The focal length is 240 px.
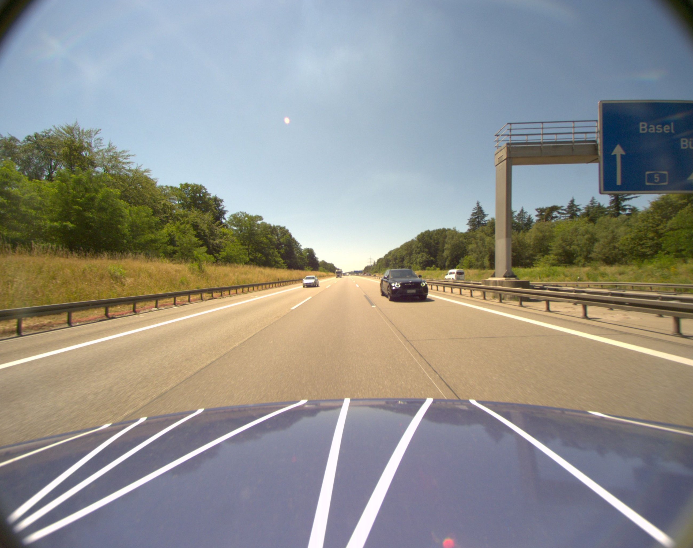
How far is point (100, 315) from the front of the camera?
34.2ft

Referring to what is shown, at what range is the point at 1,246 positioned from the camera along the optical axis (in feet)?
52.0

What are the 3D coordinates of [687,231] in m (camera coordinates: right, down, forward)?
(35.41, -4.43, 25.27)

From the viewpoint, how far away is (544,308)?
385 inches

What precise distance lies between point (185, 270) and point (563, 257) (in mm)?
75268

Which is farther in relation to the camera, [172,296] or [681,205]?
[681,205]

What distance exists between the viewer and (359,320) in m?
8.60

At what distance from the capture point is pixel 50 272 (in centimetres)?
1153

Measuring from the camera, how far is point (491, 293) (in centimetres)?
1113

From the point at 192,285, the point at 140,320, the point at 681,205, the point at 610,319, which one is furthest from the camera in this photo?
the point at 681,205

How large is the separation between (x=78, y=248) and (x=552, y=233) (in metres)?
89.0

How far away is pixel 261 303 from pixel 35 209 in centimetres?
2197

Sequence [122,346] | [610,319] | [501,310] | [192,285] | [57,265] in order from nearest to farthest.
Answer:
[122,346] < [610,319] < [501,310] < [57,265] < [192,285]

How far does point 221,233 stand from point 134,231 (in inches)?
1204

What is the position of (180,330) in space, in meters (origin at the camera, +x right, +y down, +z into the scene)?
(-5.46, 1.86, 7.98)

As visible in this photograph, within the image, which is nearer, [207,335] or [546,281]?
[207,335]

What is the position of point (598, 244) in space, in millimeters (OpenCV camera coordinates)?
(48963, -5682, 47322)

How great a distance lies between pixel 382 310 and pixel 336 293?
10153 millimetres

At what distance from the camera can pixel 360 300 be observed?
14.5 metres

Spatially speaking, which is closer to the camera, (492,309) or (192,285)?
(492,309)

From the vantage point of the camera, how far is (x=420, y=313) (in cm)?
955

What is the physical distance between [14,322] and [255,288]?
1918 cm

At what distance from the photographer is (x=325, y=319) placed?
909 centimetres
